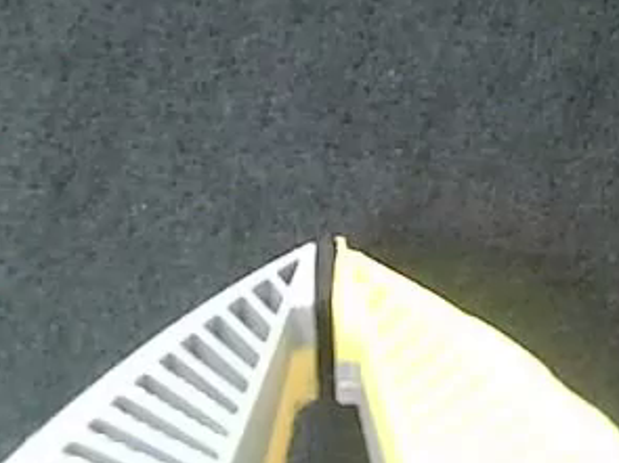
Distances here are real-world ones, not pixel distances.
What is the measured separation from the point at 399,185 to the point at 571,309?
3.7 cm

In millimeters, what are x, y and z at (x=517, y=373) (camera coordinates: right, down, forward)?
(22, 15, 103)

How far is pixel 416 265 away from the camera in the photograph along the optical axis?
0.545 ft

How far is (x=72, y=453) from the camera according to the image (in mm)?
98

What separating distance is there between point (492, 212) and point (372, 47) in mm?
37

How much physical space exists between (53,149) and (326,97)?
0.156ft

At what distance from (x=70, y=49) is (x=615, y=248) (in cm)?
10.0

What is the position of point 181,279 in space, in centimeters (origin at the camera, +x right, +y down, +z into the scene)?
(-2.1, 0.8, 15.8)

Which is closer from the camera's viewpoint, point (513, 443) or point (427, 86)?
point (513, 443)

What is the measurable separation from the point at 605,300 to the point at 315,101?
0.203 ft

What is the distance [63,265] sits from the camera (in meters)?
0.161

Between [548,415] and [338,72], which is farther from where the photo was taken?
[338,72]

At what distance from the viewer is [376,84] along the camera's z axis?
17.0 centimetres

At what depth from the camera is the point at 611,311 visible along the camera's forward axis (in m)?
0.161

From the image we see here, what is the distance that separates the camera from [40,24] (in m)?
0.165

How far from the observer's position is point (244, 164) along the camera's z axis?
159 millimetres

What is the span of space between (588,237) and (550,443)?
0.253 feet

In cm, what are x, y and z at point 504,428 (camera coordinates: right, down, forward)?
(1.9, 1.9, 9.5)

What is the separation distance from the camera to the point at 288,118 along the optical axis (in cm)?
16.9

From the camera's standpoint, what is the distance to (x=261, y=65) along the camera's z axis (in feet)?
0.553
